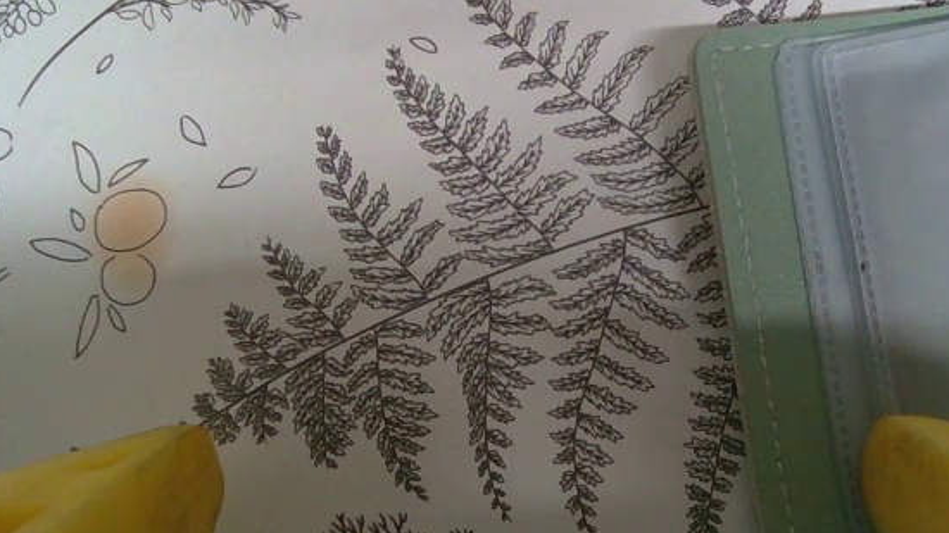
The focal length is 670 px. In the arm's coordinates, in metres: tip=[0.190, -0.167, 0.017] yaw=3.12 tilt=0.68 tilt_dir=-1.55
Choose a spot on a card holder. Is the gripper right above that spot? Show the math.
Card holder: at (753, 309)
Spot straight below the gripper: (551, 445)
Gap right in the image ≈ 0.030 m
Gap up in the image ≈ 0.020 m
Image right, in the arm's axes = (cos(yaw), sin(yaw)) = (cos(3.12), sin(3.12)) = (-1.000, 0.022)
Image up, in the arm's axes = (-sin(yaw), cos(yaw)) = (-0.022, -1.000)
Move = gap right × image right + gap up × image up = 0.030 × (-1.000, 0.022) + 0.020 × (-0.022, -1.000) = (-0.030, -0.019) m
Goal = tip + move = (0.190, -0.167) + (-0.030, -0.019) = (0.160, -0.186) m
Distance to move = √((-0.030)² + (-0.019)²) = 0.036 m
Lined up (within 0.02 m)? 0.036 ≥ 0.02, so no
